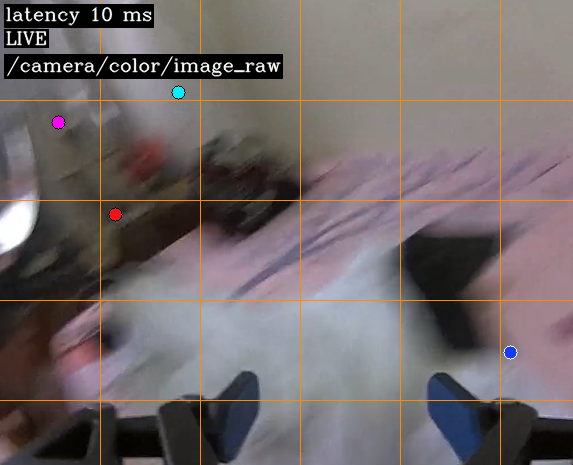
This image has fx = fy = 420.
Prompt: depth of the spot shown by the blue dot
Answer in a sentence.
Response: The spot shown by the blue dot has a depth from the camera of 27.3 cm.

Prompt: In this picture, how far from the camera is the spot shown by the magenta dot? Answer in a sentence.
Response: The picture puts the spot shown by the magenta dot at a depth of 86.0 cm.

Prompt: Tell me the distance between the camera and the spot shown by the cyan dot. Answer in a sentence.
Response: The spot shown by the cyan dot is at a depth of 90.3 cm.

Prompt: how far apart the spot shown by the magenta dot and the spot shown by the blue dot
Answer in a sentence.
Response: A string stretched from the spot shown by the magenta dot to the spot shown by the blue dot would measure 98.1 cm.

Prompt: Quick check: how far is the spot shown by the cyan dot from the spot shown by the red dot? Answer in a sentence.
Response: The spot shown by the cyan dot and the spot shown by the red dot are 31.1 cm apart.

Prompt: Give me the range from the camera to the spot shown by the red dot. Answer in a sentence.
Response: In this image, the depth of the spot shown by the red dot is roughly 92.4 cm.

